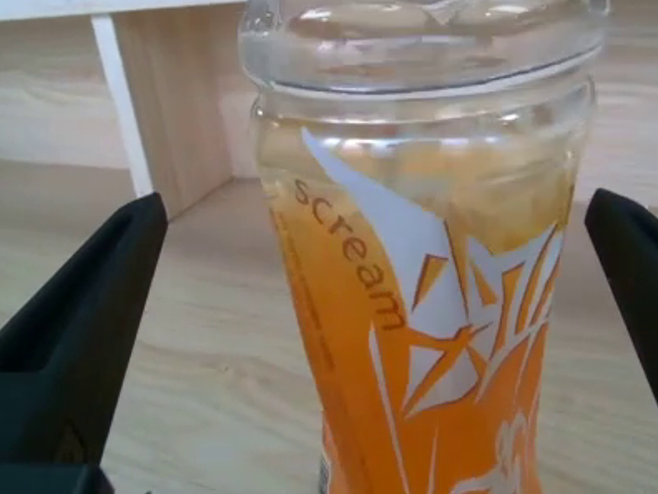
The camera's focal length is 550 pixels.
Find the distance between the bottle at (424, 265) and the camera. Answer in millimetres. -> Maybe 86 millimetres.
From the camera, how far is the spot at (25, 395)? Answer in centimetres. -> The spot at (25, 395) sits about 7.2 centimetres away.
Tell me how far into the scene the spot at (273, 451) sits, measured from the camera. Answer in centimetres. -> It's about 20.9 centimetres away.
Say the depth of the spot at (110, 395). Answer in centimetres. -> 9.2 centimetres.
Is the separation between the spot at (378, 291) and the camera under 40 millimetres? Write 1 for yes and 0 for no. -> 0
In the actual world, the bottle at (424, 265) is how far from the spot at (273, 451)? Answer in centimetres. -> Approximately 14.9 centimetres.
